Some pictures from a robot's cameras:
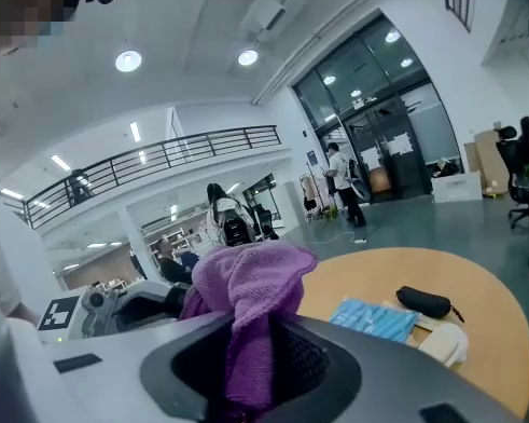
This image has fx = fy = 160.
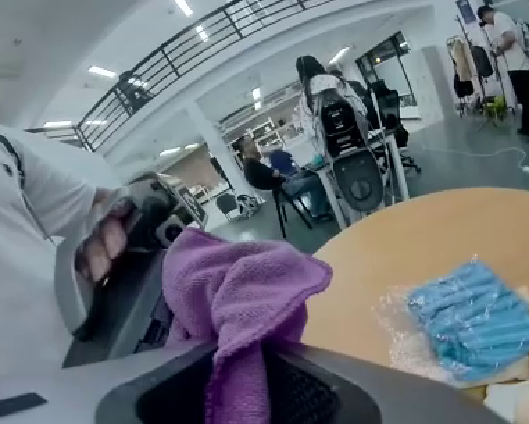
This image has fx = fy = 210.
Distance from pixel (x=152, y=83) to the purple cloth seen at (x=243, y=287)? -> Approximately 15.5 feet
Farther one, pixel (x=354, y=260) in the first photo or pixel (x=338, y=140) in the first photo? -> Pixel (x=338, y=140) in the first photo
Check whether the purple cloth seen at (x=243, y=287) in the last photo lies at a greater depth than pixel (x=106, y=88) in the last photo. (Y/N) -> N
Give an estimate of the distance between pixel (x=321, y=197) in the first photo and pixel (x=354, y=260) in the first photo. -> Approximately 13.3 feet
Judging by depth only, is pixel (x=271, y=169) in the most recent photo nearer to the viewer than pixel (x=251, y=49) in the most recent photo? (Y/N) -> Y
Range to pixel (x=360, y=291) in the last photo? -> Approximately 1.6 feet
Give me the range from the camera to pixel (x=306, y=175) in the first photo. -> Approximately 16.2 feet
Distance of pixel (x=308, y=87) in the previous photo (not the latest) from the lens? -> Approximately 14.1 feet
